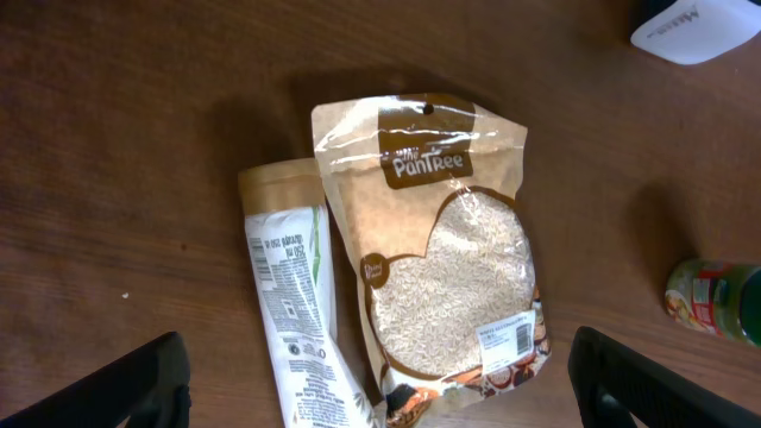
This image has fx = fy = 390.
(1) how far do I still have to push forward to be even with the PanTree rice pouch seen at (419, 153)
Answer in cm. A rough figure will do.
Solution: About 19 cm.
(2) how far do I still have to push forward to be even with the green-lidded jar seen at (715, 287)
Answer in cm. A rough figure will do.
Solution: About 19 cm.
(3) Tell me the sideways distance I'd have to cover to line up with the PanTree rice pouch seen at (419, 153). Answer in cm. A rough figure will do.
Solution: Just about 3 cm right.
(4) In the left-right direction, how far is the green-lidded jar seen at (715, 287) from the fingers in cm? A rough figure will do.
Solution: 28 cm right, more or less.
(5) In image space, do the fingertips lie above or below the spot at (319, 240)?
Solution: In the shot, the fingertips are below the spot at (319, 240).
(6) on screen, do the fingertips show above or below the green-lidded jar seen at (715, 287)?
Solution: The fingertips appear below the green-lidded jar seen at (715, 287) in the image.
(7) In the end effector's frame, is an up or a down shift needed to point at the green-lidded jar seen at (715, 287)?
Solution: Shift down.
